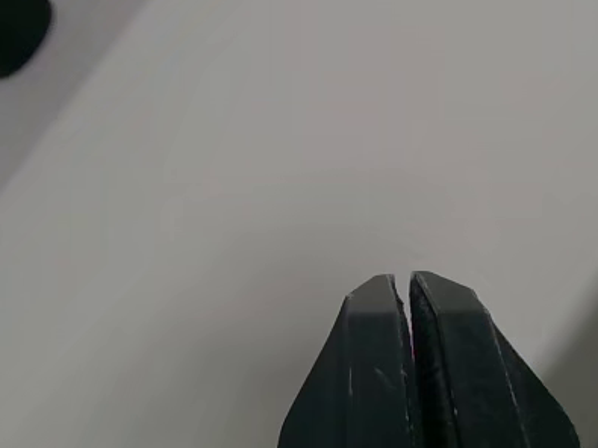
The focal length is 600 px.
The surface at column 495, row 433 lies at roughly 60 mm from the camera.
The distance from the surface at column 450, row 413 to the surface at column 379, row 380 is 9 mm.
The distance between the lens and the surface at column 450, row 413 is 63 mm.
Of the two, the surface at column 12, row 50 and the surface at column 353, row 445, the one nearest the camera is the surface at column 353, row 445.
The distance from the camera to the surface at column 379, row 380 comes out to 67 mm.
